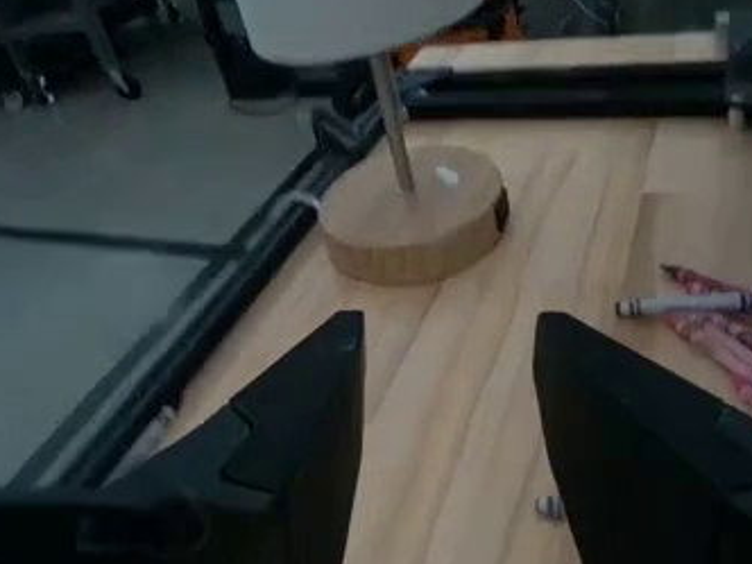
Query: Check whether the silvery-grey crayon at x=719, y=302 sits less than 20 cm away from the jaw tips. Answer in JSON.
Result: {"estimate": false}
